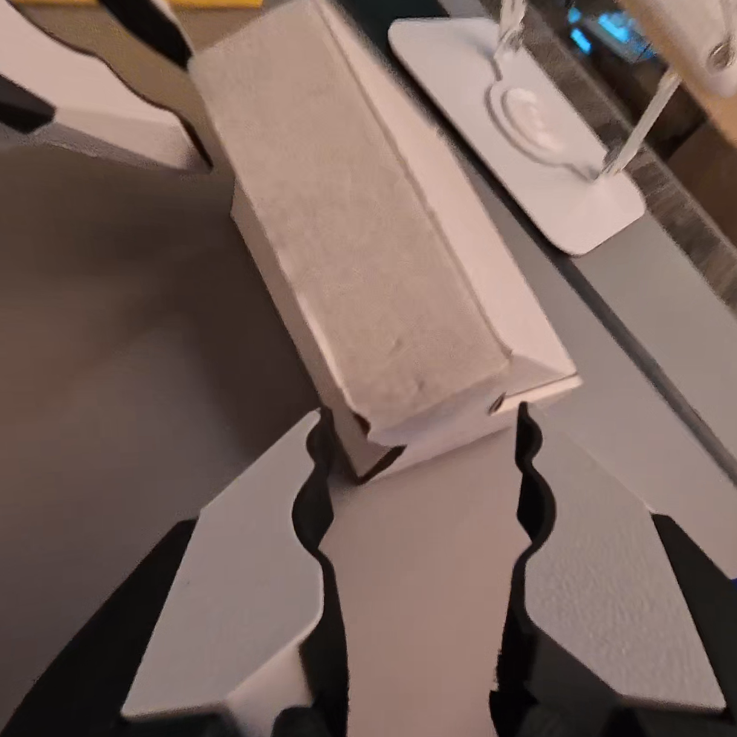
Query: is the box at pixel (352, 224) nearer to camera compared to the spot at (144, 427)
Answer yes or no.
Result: Yes
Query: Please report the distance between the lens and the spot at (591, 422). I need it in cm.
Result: It's roughly 29.2 centimetres from the lens.
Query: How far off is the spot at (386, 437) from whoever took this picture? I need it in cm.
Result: Maybe 15.3 centimetres.
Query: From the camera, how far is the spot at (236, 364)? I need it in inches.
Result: About 9.0 inches from the camera.
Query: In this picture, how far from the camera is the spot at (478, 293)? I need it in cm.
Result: The camera is 15.2 centimetres from the spot at (478, 293).
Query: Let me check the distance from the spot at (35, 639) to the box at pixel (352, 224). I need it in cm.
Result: ~16.4 centimetres
